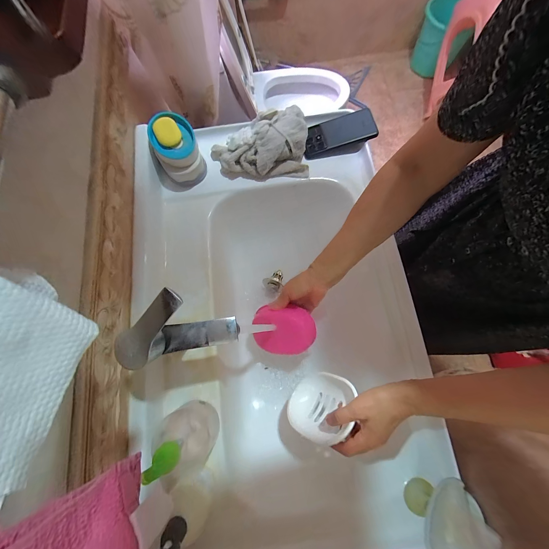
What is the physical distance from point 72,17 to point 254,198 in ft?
1.25

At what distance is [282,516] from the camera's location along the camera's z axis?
0.38 m

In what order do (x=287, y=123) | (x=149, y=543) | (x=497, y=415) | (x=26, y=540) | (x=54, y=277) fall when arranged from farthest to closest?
(x=287, y=123) → (x=54, y=277) → (x=497, y=415) → (x=149, y=543) → (x=26, y=540)

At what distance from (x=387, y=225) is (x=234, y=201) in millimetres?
318

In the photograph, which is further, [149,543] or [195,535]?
[195,535]

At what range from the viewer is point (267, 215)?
0.55 metres

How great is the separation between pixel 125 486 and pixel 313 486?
358mm

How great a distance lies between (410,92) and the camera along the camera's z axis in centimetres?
171.0

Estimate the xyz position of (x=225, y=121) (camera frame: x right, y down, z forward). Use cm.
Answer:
(-21.9, -68.0, 104.5)

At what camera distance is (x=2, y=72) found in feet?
0.48

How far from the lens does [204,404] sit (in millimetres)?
406

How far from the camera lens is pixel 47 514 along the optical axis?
0.13 metres

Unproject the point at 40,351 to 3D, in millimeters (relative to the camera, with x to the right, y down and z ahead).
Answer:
(-134, 44, 135)

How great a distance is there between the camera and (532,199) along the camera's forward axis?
212mm

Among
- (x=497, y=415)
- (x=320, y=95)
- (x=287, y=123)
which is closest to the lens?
(x=497, y=415)

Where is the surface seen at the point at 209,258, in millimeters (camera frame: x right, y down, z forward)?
(-154, -38, 554)

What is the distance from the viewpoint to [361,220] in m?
0.37

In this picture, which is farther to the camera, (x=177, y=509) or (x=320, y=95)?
(x=320, y=95)

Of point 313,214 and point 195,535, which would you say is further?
point 313,214

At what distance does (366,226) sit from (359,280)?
14.1 centimetres

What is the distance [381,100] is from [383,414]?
80.41 inches

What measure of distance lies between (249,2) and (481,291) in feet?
6.61

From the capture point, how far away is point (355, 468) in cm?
41.4
